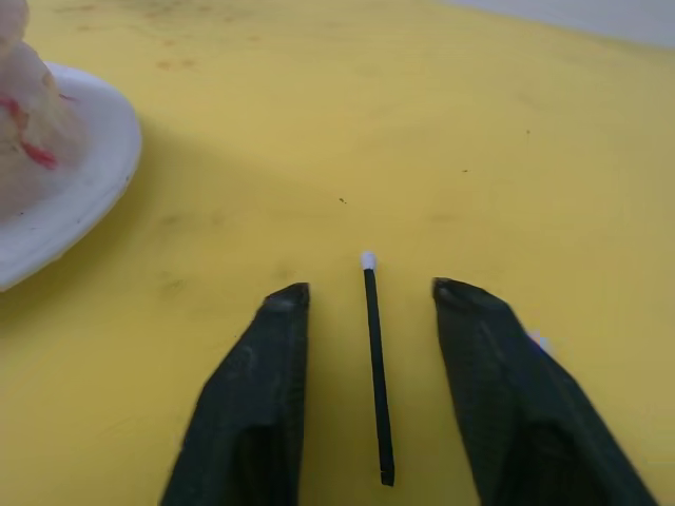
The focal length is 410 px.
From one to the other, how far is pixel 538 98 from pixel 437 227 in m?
0.113

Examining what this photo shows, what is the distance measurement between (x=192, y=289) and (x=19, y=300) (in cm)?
4.2

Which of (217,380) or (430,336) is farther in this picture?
(430,336)

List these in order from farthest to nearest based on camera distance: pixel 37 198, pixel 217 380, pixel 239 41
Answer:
1. pixel 239 41
2. pixel 37 198
3. pixel 217 380

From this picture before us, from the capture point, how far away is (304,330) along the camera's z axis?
3.25 inches

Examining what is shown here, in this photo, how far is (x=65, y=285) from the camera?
0.339 feet

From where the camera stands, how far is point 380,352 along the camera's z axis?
9.6 cm

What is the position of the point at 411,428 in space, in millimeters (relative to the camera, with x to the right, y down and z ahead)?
(15, 36, 85)

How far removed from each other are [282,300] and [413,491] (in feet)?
0.148

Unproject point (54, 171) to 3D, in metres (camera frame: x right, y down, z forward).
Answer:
(-0.074, -0.022, 0.103)

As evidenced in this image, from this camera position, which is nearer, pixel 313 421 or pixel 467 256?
pixel 313 421

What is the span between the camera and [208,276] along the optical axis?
0.108 metres

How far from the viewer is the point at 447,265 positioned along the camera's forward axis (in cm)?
11.6

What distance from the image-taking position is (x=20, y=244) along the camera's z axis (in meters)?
0.095

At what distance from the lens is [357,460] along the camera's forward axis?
0.080 m

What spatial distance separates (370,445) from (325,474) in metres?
0.011

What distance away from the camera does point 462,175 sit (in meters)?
0.146
